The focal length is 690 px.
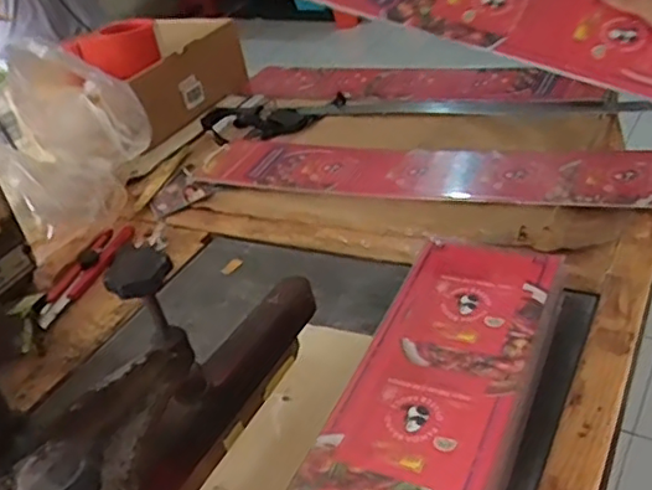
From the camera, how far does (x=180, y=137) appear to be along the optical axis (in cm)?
98.5

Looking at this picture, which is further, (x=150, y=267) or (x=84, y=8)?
(x=84, y=8)

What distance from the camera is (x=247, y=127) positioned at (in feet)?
3.03

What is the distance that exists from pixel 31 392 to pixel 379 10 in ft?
1.44

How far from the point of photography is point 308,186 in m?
0.79

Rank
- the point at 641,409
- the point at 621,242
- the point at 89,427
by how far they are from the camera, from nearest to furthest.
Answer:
the point at 89,427
the point at 621,242
the point at 641,409

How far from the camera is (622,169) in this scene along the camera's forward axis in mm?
677

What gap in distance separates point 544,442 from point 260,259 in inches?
13.22

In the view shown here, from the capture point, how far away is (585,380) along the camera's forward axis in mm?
489

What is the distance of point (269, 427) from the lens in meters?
0.51

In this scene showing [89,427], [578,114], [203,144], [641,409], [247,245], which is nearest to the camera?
[89,427]

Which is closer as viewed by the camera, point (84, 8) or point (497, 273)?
point (497, 273)

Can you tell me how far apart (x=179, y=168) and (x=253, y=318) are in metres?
0.44

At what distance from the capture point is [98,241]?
770mm

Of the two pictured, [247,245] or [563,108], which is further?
[563,108]

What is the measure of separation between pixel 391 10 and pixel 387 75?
44.0 cm

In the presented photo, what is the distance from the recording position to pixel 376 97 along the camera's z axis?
3.135ft

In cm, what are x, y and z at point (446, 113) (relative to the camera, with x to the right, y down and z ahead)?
(15.4, -16.8, 87.1)

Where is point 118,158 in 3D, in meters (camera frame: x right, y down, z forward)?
(-0.239, -0.100, 0.801)

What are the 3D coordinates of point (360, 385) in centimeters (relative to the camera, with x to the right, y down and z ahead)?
(2.3, 9.2, 45.5)

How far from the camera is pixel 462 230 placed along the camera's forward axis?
65.9 cm

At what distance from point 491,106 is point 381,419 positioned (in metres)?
0.59

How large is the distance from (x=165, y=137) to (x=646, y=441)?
1191mm
